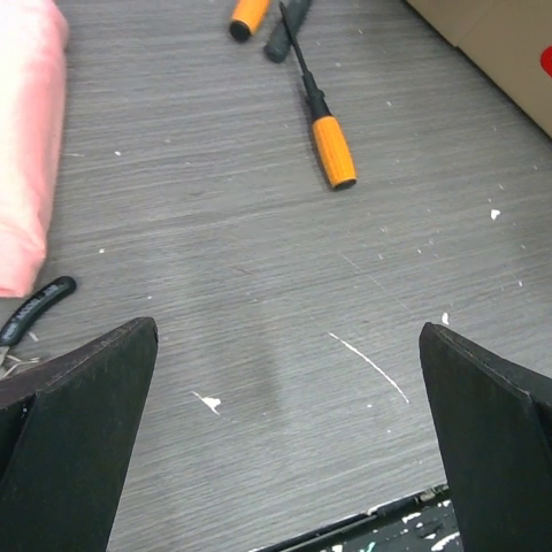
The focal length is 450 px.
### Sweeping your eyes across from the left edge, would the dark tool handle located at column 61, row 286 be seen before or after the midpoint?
Before.

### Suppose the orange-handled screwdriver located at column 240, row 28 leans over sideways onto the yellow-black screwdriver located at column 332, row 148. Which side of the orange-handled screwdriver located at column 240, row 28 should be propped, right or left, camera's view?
Right.

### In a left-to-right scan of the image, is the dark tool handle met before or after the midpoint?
Before.

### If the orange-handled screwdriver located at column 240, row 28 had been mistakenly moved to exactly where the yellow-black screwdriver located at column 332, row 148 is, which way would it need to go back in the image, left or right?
Left.

